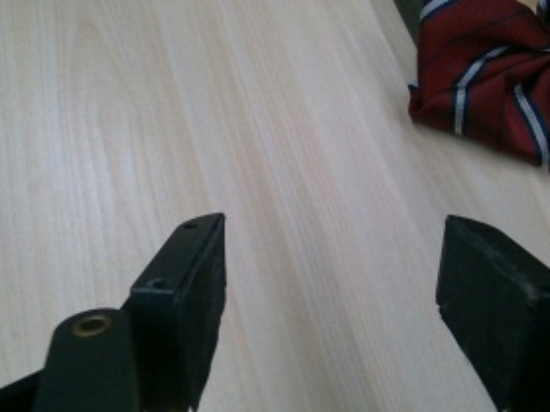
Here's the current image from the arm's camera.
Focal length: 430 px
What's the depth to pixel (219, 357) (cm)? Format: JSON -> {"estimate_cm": 17.3}
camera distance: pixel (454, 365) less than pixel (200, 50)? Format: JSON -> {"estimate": true}
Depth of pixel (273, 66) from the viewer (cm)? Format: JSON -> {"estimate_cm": 21.5}
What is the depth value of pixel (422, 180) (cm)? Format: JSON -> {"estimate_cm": 19.6}
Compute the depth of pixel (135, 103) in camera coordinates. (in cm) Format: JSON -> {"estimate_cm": 20.9}
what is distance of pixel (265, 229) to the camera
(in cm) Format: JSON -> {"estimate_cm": 18.9}
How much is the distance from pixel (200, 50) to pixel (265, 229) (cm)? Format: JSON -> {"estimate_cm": 10.0}
